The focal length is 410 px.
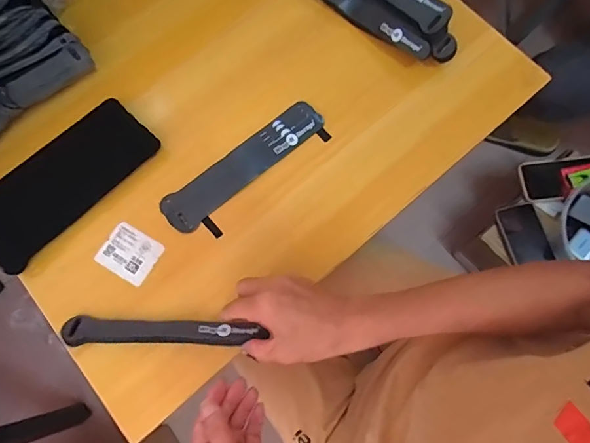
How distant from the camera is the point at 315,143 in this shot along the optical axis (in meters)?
0.466

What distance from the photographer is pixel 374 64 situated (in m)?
0.486

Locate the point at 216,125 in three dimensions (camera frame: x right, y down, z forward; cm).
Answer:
(-9.1, -11.1, 48.1)

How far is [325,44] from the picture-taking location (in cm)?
50.6

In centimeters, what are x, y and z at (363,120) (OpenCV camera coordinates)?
(7.7, -11.3, 46.3)

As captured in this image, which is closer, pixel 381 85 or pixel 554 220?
pixel 381 85

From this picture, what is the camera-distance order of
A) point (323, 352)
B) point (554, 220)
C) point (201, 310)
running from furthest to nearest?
point (554, 220) → point (201, 310) → point (323, 352)

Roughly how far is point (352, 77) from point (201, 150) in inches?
7.67

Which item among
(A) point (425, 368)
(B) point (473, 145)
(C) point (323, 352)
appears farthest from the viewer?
(B) point (473, 145)

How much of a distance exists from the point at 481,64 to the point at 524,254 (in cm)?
47.0

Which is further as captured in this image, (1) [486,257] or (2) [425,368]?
(1) [486,257]

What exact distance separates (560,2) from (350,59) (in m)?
0.844

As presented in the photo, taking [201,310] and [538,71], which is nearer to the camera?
[201,310]

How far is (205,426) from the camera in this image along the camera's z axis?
0.356 m

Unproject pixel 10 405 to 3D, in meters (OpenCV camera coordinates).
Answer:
(-0.594, 0.384, 0.888)

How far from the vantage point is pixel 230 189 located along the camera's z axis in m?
0.457

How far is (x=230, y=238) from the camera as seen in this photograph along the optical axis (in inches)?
17.27

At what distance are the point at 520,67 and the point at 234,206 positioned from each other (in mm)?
371

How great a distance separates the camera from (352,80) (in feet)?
1.582

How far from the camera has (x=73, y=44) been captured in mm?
438

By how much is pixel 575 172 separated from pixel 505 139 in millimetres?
257

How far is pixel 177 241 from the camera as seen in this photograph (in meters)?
0.441

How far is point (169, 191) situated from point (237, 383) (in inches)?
8.33
